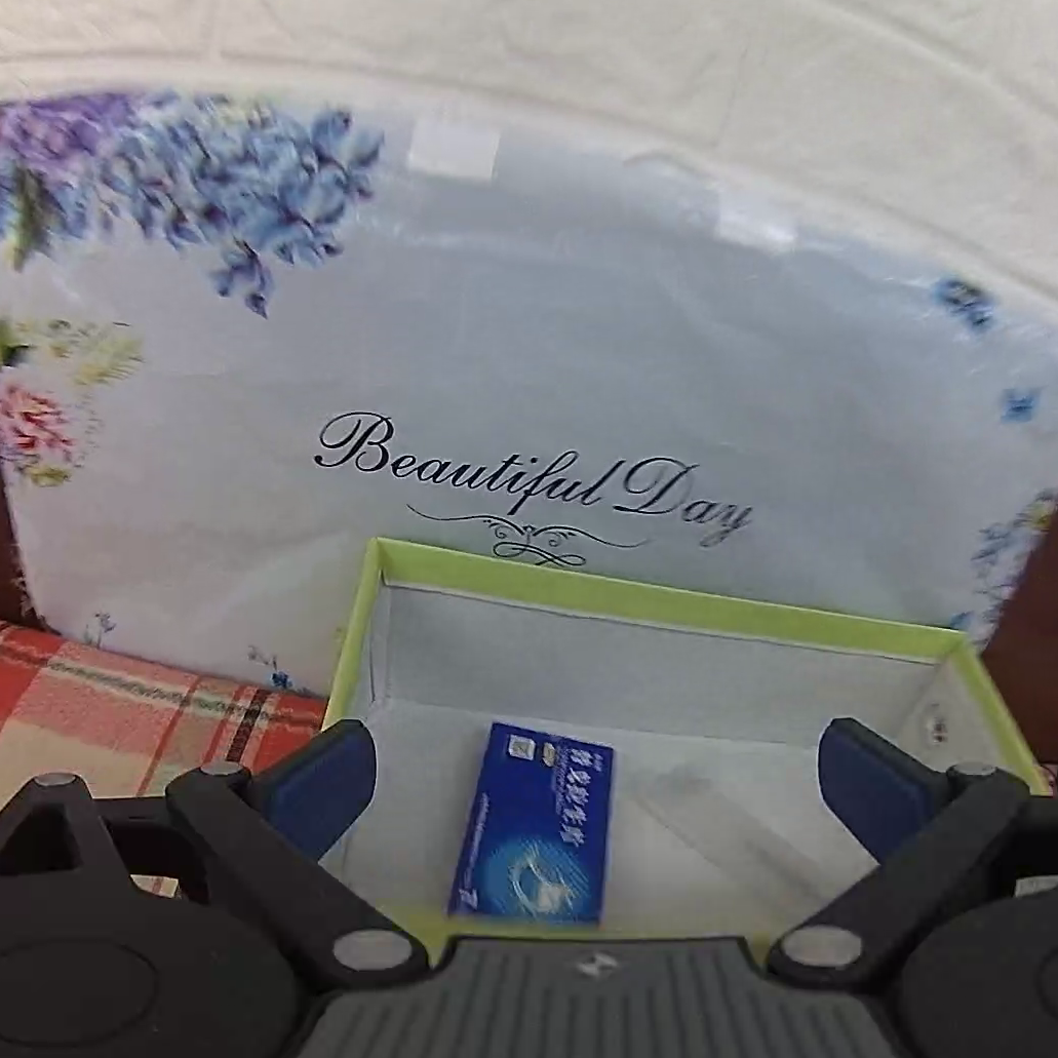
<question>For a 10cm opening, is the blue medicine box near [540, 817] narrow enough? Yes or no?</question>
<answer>yes</answer>
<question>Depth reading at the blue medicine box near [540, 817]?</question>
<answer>29.5cm</answer>
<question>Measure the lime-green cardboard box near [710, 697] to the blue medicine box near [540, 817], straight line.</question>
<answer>10.3cm</answer>
